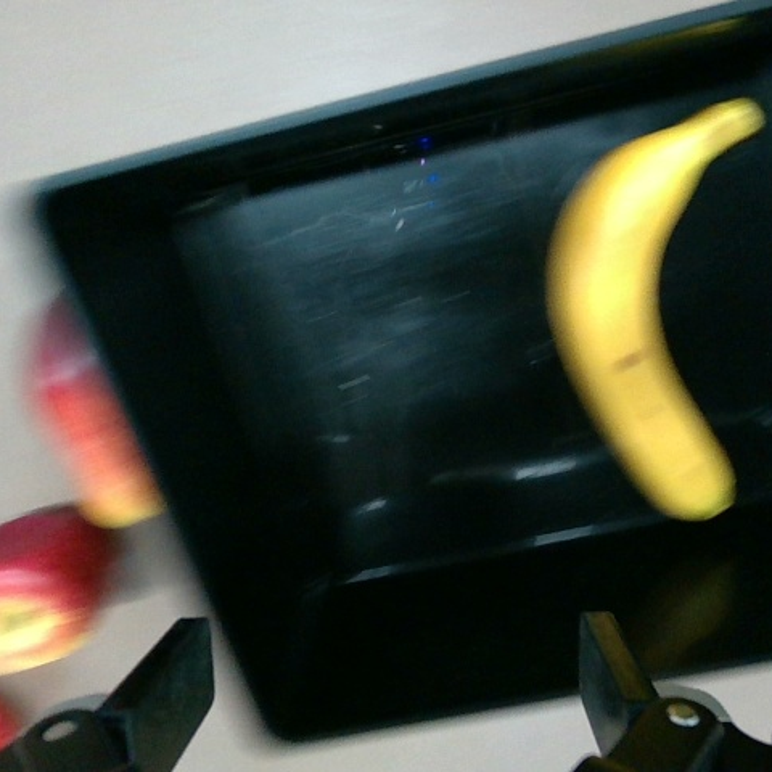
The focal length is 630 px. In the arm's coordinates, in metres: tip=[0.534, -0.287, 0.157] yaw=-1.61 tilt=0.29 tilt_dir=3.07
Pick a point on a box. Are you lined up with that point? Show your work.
Box: pixel (402, 369)
Going straight down, the gripper lands at: (420, 398)
Offset right in the image ~ -0.008 m
Offset up in the image ~ 0.016 m
Image right, in the arm's axes = (cos(yaw), sin(yaw)) = (cos(-1.61), sin(-1.61)) = (-0.039, -0.999)
Image up, in the arm's axes = (-sin(yaw), cos(yaw)) = (0.999, -0.039)
Move = offset right * image right + offset up * image up = -0.008 * (-0.039, -0.999) + 0.016 * (0.999, -0.039) = (0.016, 0.007) m
New position = tip + move = (0.534, -0.287) + (0.016, 0.007) = (0.550, -0.280) m
Length of the move = sqrt(0.016**2 + 0.007**2) = 0.017 m
Lined up (within 0.02 m)? 0.017 < 0.02, so yes
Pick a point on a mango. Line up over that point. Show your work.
Mango: pixel (79, 420)
Going straight down, the gripper lands at: (420, 398)
Offset right in the image ~ -0.141 m
Offset up in the image ~ 0.014 m (measured parallel to the ground, though from here the point appears below the landing spot)
Image right, in the arm's axes = (cos(yaw), sin(yaw)) = (cos(-1.61), sin(-1.61)) = (-0.039, -0.999)
Image up, in the arm's axes = (-sin(yaw), cos(yaw)) = (0.999, -0.039)
Move = offset right * image right + offset up * image up = -0.141 * (-0.039, -0.999) + 0.014 * (0.999, -0.039) = (0.019, 0.140) m
New position = tip + move = (0.534, -0.287) + (0.019, 0.140) = (0.553, -0.147) m
Length of the move = sqrt(0.019**2 + 0.140**2) = 0.141 m
Lined up to begin with (within 0.02 m)? 0.141 >= 0.02, so no
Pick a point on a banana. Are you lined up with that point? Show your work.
Banana: pixel (636, 306)
Going straight down, the gripper lands at: (420, 398)
Offset right in the image ~ 0.095 m
Offset up in the image ~ 0.053 m
Image right, in the arm's axes = (cos(yaw), sin(yaw)) = (cos(-1.61), sin(-1.61)) = (-0.039, -0.999)
Image up, in the arm's axes = (-sin(yaw), cos(yaw)) = (0.999, -0.039)
Move = offset right * image right + offset up * image up = 0.095 * (-0.039, -0.999) + 0.053 * (0.999, -0.039) = (0.049, -0.097) m
New position = tip + move = (0.534, -0.287) + (0.049, -0.097) = (0.583, -0.384) m
Length of the move = sqrt(0.049**2 + (-0.097)**2) = 0.109 m
Lined up (within 0.02 m)? 0.109 >= 0.02, so no
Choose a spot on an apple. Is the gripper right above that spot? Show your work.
Apple: pixel (16, 587)
Going straight down, the gripper lands at: (420, 398)
Offset right in the image ~ -0.189 m
Offset up in the image ~ -0.069 m
Image right, in the arm's axes = (cos(yaw), sin(yaw)) = (cos(-1.61), sin(-1.61)) = (-0.039, -0.999)
Image up, in the arm's axes = (-sin(yaw), cos(yaw)) = (0.999, -0.039)
Move = offset right * image right + offset up * image up = -0.189 * (-0.039, -0.999) + (-0.069) * (0.999, -0.039) = (-0.062, 0.192) m
New position = tip + move = (0.534, -0.287) + (-0.062, 0.192) = (0.472, -0.095) m
Length of the move = sqrt((-0.062)**2 + 0.192**2) = 0.202 m
Lined up (within 0.02 m)? 0.202 >= 0.02, so no
